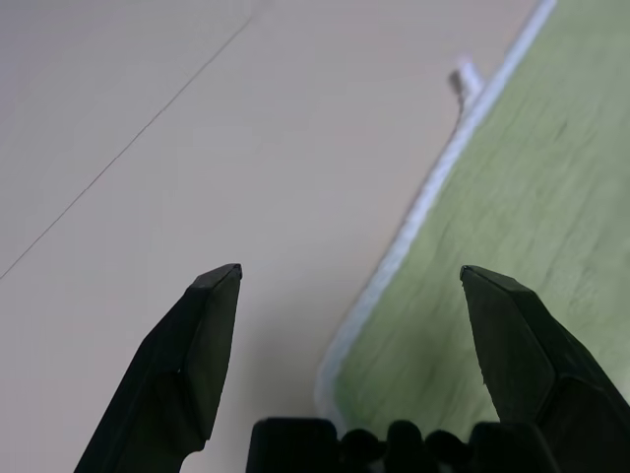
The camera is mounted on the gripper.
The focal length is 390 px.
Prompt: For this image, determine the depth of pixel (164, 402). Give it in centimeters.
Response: 7.1

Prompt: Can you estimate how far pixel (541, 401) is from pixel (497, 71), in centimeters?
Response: 25.6

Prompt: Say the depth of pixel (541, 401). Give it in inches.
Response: 3.0

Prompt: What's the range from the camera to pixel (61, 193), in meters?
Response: 0.352

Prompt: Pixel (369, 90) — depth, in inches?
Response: 11.8

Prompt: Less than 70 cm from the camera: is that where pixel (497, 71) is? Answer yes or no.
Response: yes

